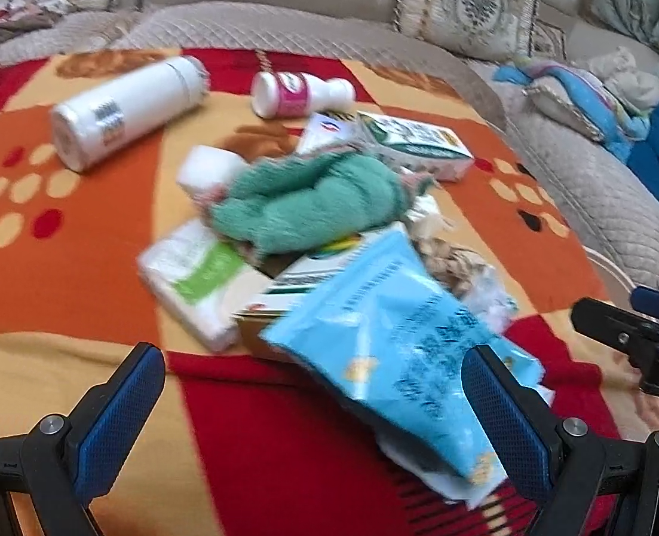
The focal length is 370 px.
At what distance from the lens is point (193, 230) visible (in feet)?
0.78

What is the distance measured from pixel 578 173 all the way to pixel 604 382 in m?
1.01

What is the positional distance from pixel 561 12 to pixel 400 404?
2.57m

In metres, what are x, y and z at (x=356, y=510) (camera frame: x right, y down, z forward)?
(0.016, 0.132, 0.169)

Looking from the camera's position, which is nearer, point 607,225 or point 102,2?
point 607,225

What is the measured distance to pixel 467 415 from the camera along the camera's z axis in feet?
0.49

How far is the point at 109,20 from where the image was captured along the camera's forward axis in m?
1.11

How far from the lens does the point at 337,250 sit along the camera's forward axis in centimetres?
23.7

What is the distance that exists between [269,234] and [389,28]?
1.68m

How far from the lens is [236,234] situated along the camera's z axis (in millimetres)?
227

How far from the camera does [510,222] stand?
1.228 feet

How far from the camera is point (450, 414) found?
14.9 cm

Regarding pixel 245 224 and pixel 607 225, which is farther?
pixel 607 225

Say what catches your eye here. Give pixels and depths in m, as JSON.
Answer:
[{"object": "light blue snack bag", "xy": [408, 350], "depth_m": 0.155}, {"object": "small pink-and-white bottle", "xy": [301, 93], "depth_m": 0.391}, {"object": "green cloth", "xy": [313, 203], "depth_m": 0.233}, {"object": "white flask", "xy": [128, 113], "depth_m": 0.293}]

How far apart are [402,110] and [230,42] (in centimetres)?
85.4

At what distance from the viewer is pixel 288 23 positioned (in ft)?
3.86

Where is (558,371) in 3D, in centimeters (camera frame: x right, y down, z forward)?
(18.1, 8.3, 24.2)

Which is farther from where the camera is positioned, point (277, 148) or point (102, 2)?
point (102, 2)
